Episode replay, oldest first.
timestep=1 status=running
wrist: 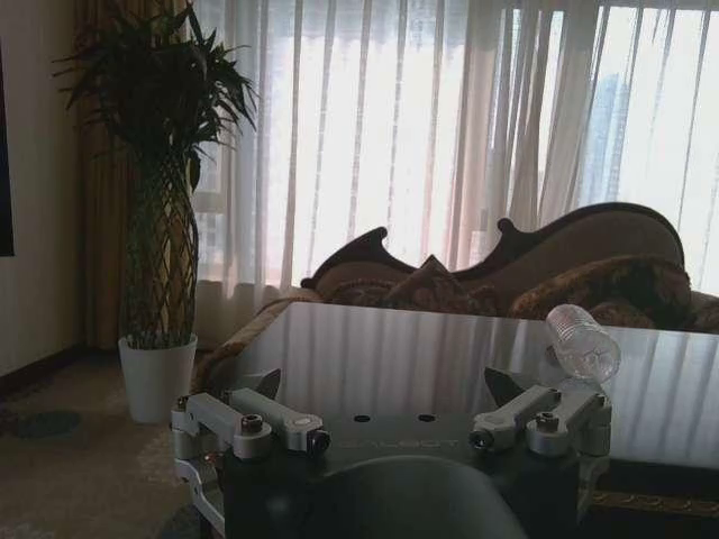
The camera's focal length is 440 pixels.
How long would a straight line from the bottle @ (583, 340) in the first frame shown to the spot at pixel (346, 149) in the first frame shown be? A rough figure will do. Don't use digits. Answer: two hundred twenty-five centimetres
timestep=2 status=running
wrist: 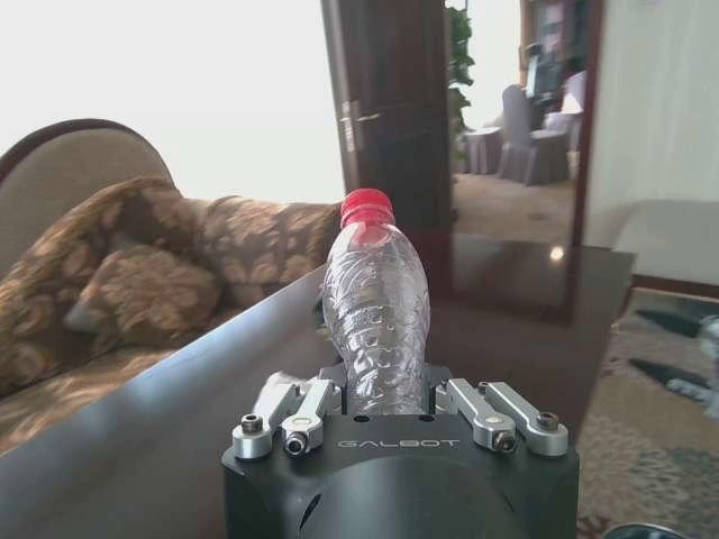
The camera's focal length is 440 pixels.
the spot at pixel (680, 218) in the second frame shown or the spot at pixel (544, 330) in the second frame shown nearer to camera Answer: the spot at pixel (544, 330) in the second frame shown
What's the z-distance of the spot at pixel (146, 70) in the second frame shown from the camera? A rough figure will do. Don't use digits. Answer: one hundred sixty-two centimetres
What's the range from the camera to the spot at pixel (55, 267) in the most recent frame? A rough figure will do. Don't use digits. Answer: one hundred thirty-two centimetres
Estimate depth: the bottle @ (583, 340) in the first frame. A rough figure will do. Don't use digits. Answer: fifty-one centimetres
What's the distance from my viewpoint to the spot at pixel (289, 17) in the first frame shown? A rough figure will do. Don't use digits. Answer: two hundred forty-nine centimetres
